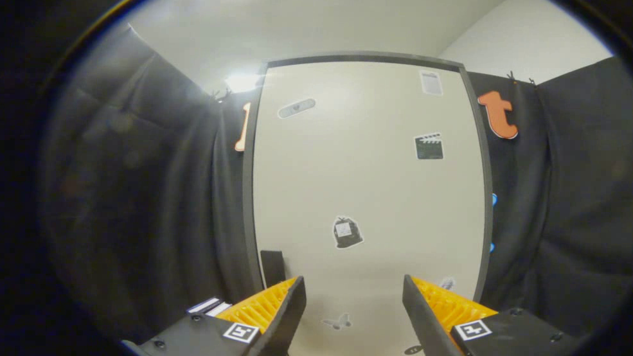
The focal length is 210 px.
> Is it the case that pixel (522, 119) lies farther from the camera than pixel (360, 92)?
Yes.
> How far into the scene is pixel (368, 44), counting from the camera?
Around 145.7 cm.
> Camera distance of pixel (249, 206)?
Around 26.6 cm.
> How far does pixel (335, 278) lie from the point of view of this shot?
Around 23.6 cm.
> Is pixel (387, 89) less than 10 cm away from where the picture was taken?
No.
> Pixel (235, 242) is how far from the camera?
Around 88.2 cm.
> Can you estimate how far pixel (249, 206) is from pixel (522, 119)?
Around 98.8 cm.
